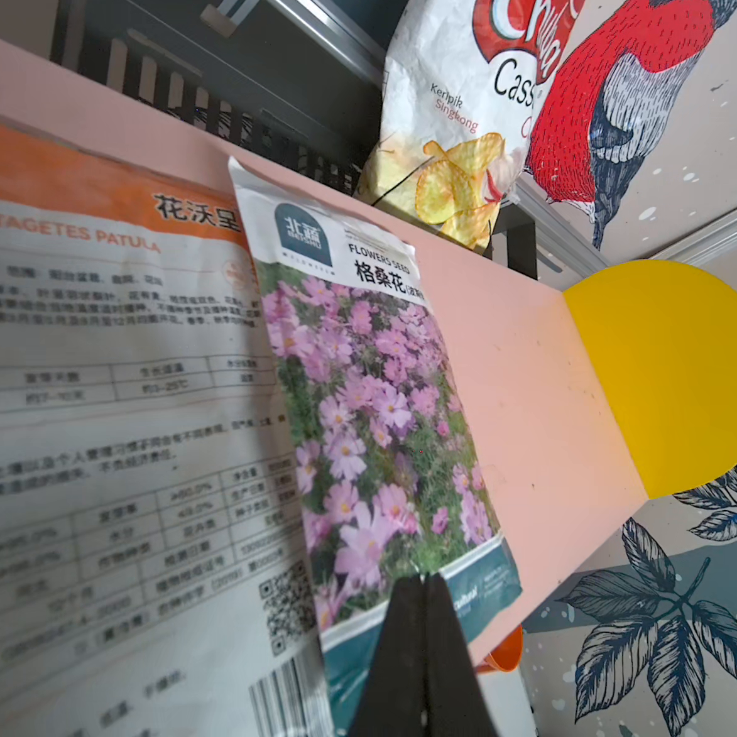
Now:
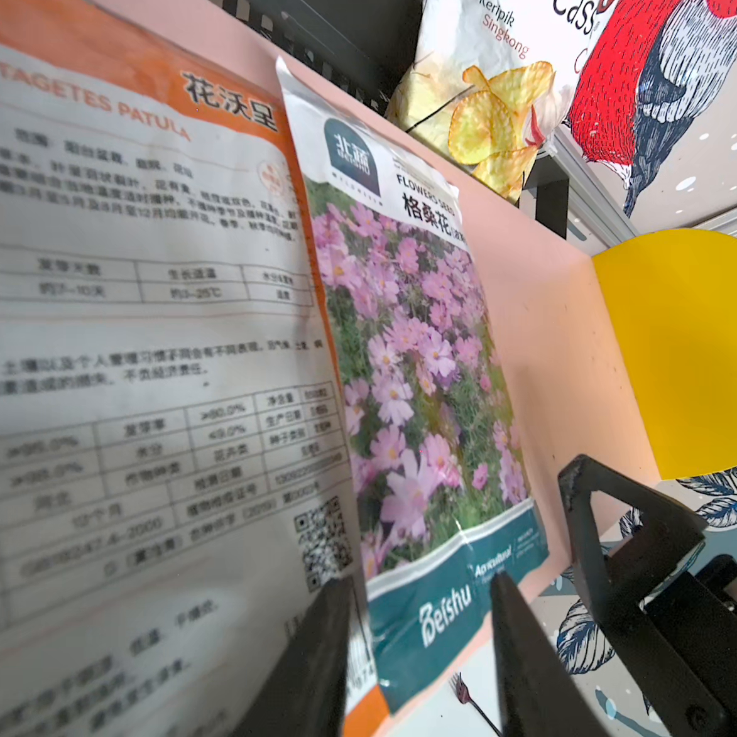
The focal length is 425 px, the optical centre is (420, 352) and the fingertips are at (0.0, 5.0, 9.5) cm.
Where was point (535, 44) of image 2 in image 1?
[482, 120]
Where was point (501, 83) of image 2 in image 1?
[457, 153]
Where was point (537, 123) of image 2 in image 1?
[494, 183]
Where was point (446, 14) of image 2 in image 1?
[403, 101]
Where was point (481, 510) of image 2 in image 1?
[441, 553]
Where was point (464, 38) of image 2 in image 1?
[421, 119]
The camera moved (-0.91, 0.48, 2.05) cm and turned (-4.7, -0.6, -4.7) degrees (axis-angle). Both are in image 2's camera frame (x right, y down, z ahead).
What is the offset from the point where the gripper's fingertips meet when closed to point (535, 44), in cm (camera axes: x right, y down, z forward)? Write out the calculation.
In image 1: (482, 120)
Lens distortion: small
Without the rotation = (482, 120) rotated by (4.7, 0.6, 4.7) degrees = (511, 79)
Parallax in y = 79 - 44 = 35 px
Pixels from centre = 79 - 352 = -273 px
Depth = (focal length * move down - pixels from centre * move ahead) / parallax = (425 * 0.48 - (-273) * 2.05) / 35 = (204 - (-559.65)) / 35 = 763.65 / 35 = 21.8 cm
Right of the camera: about 5.9 cm
Down from the camera: about -14.8 cm
From the fingertips = (right, down, depth) - fingertips = (5.9, -14.8, 21.8) - (0.0, 5.0, 9.5) = (5.9, -19.8, 12.3) cm
Between the fingers? no
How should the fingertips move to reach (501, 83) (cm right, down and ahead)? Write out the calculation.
In image 1: (457, 153)
Lens distortion: small, but non-square pixels can throw off triangulation
Depth by eye: about 24.4 cm
Right of the camera: about 4.7 cm
Down from the camera: about -14.5 cm
From the fingertips = (right, down, depth) - fingertips = (4.7, -14.5, 24.4) - (0.0, 5.0, 9.5) = (4.7, -19.5, 14.9) cm
Between the fingers? no
